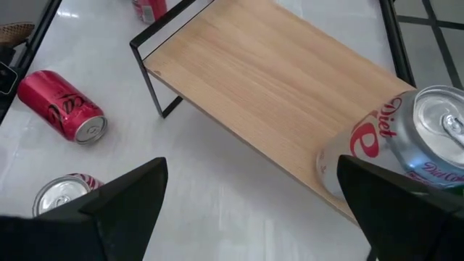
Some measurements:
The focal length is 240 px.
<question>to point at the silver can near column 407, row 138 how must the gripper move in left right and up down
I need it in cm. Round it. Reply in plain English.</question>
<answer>Correction is 9 centimetres to the right and 0 centimetres up.</answer>
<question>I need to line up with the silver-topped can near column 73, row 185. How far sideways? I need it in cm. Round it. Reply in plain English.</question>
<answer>That's 17 centimetres to the left.</answer>
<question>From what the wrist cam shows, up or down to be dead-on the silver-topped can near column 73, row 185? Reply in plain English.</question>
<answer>Move down in the image.</answer>
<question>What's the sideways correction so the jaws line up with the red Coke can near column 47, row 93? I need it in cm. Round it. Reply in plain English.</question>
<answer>Approximately 27 centimetres to the left.</answer>
